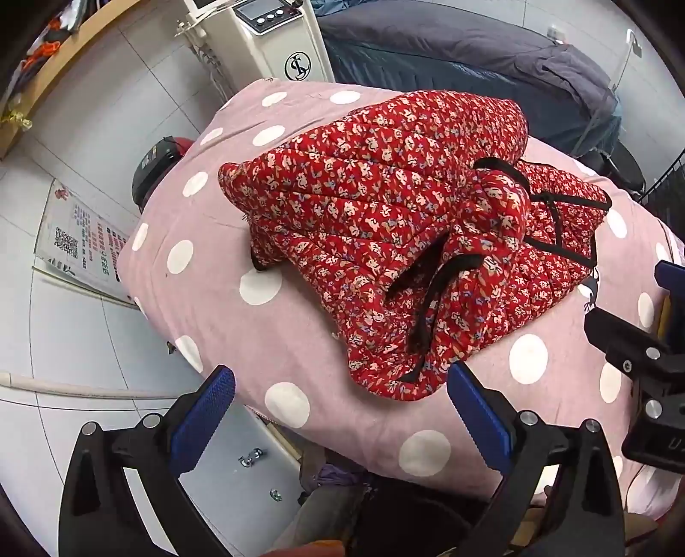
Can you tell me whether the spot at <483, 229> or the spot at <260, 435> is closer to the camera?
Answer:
spot at <483, 229>
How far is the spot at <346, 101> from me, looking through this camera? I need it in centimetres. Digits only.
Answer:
50.1
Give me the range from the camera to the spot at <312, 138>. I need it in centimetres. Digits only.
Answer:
24.5
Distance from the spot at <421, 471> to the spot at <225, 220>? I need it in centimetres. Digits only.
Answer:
52.1
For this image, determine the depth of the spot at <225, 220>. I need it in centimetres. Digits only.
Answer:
43.8
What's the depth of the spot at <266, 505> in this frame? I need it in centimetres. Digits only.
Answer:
59.2
